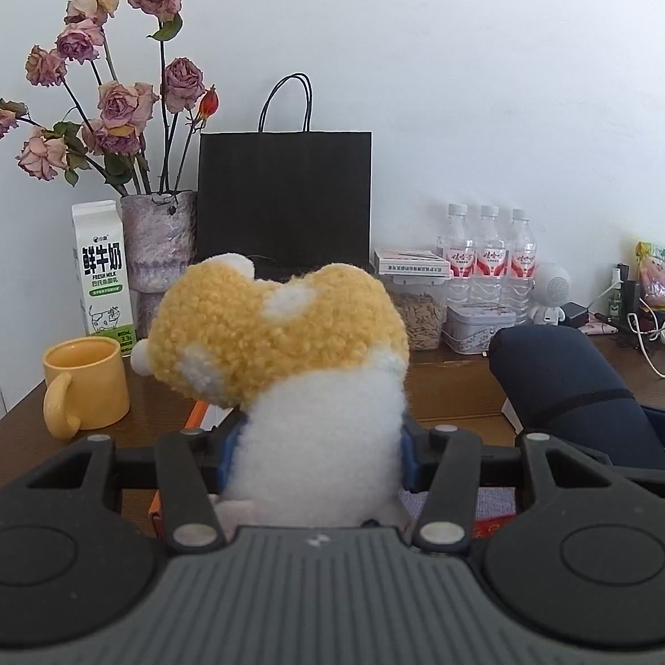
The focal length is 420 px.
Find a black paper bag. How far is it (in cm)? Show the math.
Location: (284, 198)
Endpoints: (198, 172), (371, 180)
Size in pixels = sqrt((371 - 198)^2 + (180 - 172)^2) = 173 px
Physical size: about 25.0 cm
Depth = focal length * physical size / size in pixels = 420 * 25.0 / 173 = 60.7 cm
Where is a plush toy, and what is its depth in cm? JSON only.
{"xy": [288, 359], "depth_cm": 12.2}
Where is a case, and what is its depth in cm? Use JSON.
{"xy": [565, 382], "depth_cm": 16.7}
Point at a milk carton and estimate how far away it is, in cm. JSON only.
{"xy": [103, 275], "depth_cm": 54.6}
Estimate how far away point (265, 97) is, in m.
0.643
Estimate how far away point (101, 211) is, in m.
0.546
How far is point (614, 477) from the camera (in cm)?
6.8
